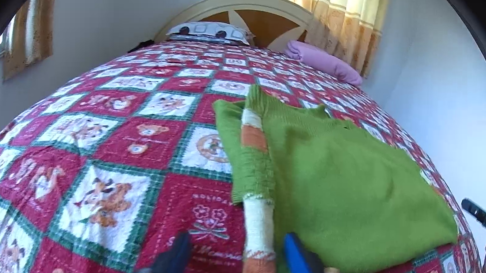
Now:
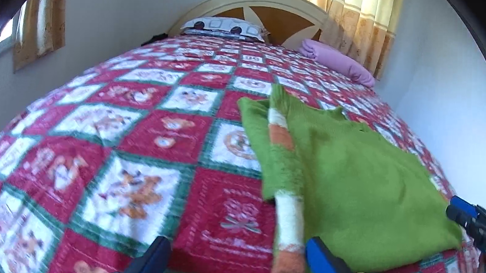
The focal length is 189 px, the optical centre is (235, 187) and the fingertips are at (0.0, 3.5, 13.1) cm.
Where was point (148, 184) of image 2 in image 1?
[119, 191]
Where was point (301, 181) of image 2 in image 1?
[272, 183]
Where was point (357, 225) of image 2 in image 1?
[340, 224]
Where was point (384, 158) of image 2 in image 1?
[370, 154]
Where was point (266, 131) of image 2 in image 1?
[239, 133]
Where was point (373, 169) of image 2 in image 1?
[357, 166]
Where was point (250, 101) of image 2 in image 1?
[225, 103]
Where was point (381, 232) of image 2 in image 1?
[367, 231]
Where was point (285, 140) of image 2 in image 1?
[258, 141]
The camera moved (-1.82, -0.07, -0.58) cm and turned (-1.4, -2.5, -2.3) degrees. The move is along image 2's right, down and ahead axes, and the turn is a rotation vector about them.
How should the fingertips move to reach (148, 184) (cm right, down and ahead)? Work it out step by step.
In image 1: (119, 191)
Lens distortion: too large to triangulate
Depth by eye ~ 14.7 cm
Right of the camera ~ -7.3 cm
Down from the camera ~ -0.3 cm
From the fingertips = (right, down, depth) - fingertips = (-7.3, -0.3, 14.7) - (0.0, 3.5, 13.1) = (-7.3, -3.8, 1.6) cm
Is that point where the fingertips would close? no
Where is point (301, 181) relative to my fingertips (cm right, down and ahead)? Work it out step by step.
In image 1: (272, 183)
Lens distortion: too large to triangulate
Depth by eye ~ 14.6 cm
Right of the camera ~ 5.3 cm
Down from the camera ~ -0.4 cm
From the fingertips = (right, down, depth) - fingertips = (5.3, -0.4, 14.6) - (0.0, 3.5, 13.1) = (5.3, -3.9, 1.5) cm
Is that point where the fingertips would close? no
